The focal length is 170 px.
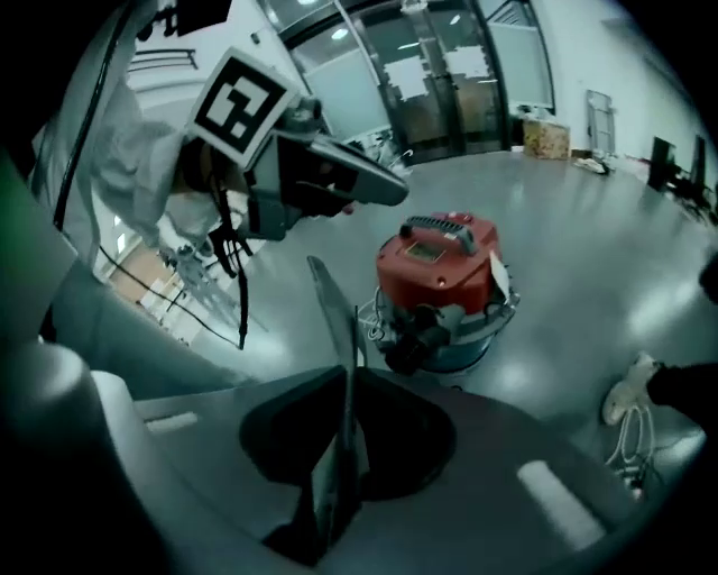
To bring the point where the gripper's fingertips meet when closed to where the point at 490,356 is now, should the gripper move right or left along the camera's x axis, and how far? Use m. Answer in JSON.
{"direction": "right", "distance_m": 0.520}

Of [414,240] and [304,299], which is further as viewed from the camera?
[304,299]

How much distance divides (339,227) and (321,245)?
28.6cm

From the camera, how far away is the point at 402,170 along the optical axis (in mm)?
2080

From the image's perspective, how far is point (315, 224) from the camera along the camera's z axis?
202.9 cm

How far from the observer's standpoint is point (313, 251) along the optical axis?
156.8cm

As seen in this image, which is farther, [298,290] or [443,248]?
[298,290]

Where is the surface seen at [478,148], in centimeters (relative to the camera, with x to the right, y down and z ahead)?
(177.4, -194.1, 171.9)

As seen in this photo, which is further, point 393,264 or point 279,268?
point 279,268

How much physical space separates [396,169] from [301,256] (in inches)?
71.86

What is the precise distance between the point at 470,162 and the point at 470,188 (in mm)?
896

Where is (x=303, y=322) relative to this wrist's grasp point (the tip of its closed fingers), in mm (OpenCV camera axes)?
(-306, 184, 892)

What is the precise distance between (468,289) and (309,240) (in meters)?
1.746

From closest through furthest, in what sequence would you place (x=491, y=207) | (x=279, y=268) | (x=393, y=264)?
(x=393, y=264)
(x=491, y=207)
(x=279, y=268)

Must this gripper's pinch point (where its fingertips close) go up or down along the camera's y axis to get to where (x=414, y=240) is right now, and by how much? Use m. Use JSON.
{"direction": "up", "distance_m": 0.140}

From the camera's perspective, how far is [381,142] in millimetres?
2093

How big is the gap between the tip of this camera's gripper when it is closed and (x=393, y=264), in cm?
22.6

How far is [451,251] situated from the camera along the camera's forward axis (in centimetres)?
26.8

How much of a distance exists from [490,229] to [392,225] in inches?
43.69

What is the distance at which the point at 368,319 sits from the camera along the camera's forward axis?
2.761ft

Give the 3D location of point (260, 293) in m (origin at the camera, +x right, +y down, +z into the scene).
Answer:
(-0.868, 0.089, 1.453)

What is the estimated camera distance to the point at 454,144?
178.9 cm

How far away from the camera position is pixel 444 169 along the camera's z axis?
5.665ft

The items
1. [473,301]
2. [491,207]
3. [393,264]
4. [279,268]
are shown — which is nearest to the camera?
[473,301]

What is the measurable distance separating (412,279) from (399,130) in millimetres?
2732

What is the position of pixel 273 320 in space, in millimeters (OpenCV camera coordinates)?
(-583, 261, 1132)

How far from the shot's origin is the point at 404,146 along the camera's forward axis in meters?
2.019
